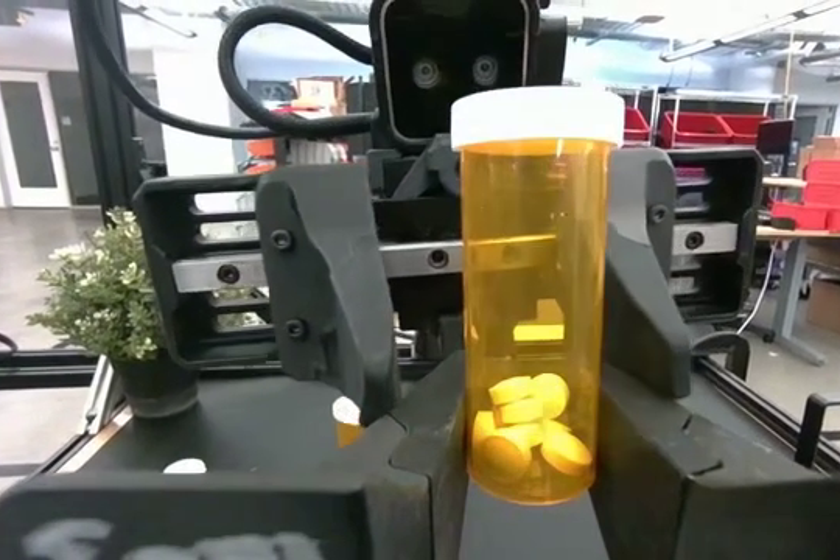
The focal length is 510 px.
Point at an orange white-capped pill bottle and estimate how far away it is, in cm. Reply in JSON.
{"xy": [534, 296], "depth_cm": 7.8}
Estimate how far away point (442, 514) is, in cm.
6.5
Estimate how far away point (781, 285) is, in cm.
300.4
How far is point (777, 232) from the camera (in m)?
2.551
